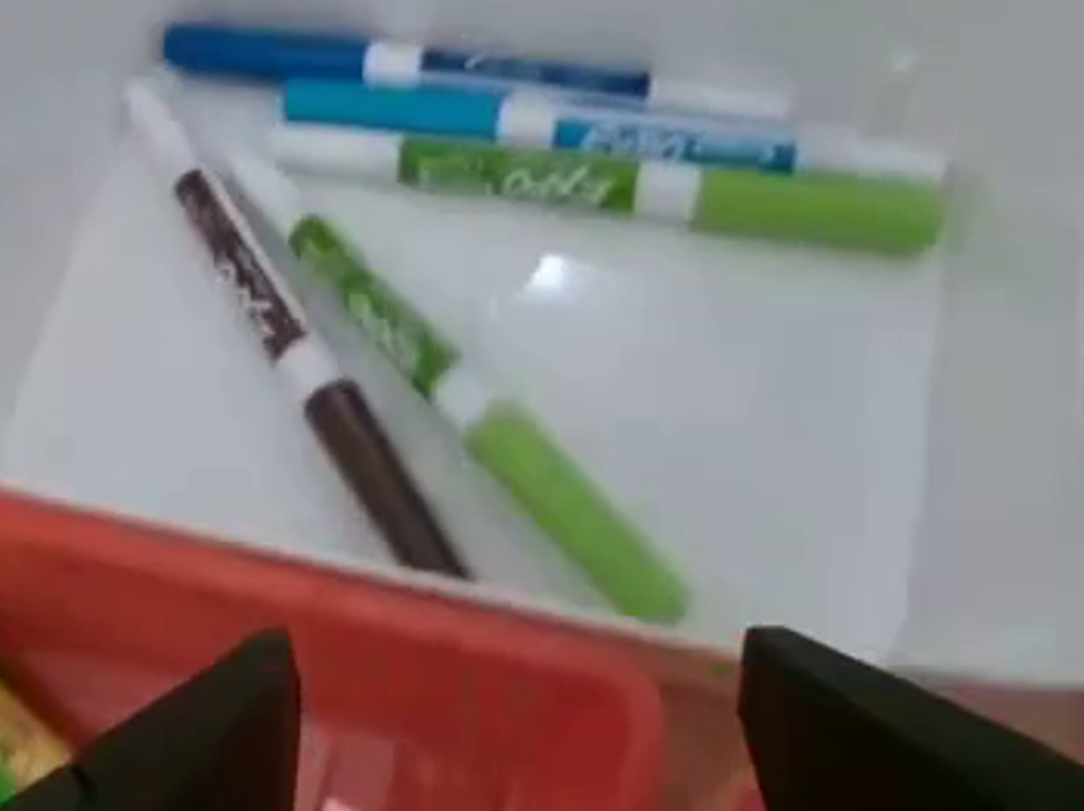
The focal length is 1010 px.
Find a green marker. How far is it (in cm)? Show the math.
Position in the image: (512, 447)
Edges: (241, 156), (674, 620)
Size in pixels = √((674 - 241)² + (620 - 156)²) = 635 px
Actual size ≈ 13.0 cm
Distance = focal length × actual size / size in pixels = 1010 × 13.0 / 635 = 20.7 cm
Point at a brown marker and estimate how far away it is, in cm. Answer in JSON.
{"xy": [345, 428], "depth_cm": 18.8}
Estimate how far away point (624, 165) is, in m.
0.200
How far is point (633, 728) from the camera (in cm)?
12.5
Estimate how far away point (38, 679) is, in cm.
18.1
